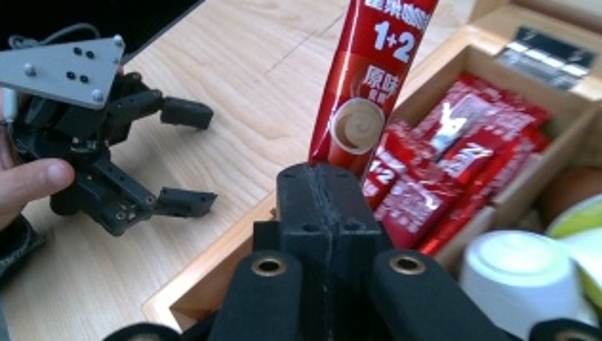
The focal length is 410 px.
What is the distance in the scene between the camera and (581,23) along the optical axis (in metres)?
0.196

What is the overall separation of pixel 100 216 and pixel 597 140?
0.274 metres

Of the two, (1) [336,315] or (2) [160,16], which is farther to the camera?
(2) [160,16]

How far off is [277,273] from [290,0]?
386 mm

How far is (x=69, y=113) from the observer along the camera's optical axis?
9.15 inches

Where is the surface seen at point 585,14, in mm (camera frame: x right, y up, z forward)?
(130, 72, 196)

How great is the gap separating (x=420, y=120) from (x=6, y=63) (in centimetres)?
22.1

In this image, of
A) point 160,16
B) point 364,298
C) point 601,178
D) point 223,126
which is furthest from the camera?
point 160,16

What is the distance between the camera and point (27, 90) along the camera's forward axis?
0.682ft

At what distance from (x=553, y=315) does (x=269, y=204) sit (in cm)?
12.5

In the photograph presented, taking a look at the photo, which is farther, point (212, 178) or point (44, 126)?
point (212, 178)

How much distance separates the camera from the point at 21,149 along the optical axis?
0.798ft

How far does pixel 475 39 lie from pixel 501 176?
7.6 centimetres

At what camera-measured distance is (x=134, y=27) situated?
961 mm

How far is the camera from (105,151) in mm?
269

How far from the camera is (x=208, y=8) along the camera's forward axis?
44.2 centimetres

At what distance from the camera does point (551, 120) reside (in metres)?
0.212

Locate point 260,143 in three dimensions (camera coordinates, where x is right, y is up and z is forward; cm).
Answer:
(-3.3, 2.1, 32.5)

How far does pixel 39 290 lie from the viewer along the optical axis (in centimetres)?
31.1

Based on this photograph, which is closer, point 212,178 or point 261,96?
point 212,178

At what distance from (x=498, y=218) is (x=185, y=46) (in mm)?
343

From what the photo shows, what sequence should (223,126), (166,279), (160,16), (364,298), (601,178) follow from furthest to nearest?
(160,16), (223,126), (166,279), (601,178), (364,298)

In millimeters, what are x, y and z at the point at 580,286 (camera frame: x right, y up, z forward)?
(108, -45, 166)
